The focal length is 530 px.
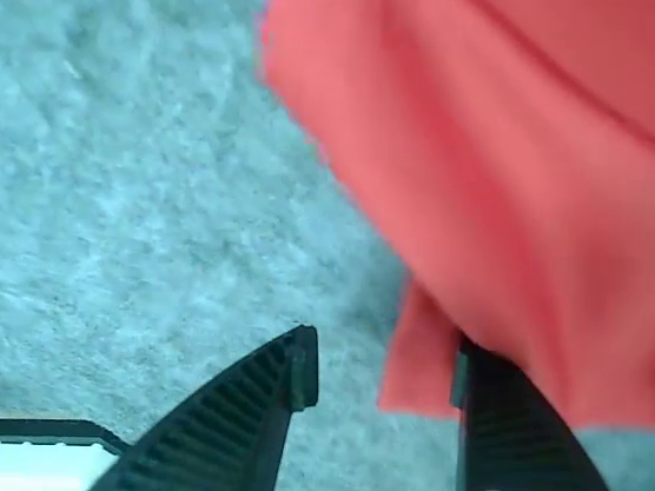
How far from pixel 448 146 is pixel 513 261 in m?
0.03

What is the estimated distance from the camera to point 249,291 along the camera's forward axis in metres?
0.13

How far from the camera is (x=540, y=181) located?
0.313 feet

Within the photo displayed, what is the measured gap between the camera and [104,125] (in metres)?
0.11

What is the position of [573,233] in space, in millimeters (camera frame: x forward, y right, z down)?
(99, 47, -2)

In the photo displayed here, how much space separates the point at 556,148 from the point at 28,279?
13.2 centimetres

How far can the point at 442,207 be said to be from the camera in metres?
0.10

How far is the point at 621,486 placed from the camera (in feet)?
0.47

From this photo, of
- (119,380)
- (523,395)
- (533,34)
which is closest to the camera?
(533,34)

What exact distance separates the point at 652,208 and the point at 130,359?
0.14 meters

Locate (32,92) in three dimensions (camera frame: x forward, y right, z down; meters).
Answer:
(0.108, -0.058, -0.030)

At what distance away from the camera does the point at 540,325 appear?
0.353ft

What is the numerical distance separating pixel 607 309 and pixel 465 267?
29mm

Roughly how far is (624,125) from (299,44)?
5.6cm

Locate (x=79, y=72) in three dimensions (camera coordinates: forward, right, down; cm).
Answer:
(10.3, -4.6, -3.2)

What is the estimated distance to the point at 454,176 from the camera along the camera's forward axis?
0.10m

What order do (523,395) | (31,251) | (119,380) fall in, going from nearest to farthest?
1. (523,395)
2. (31,251)
3. (119,380)

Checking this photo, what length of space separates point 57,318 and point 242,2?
10.6cm

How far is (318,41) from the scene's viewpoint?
9.0 centimetres

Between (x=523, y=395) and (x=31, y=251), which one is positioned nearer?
(x=523, y=395)

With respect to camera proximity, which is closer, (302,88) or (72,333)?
(302,88)

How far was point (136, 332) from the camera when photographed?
0.15m

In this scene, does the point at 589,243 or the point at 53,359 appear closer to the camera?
the point at 589,243
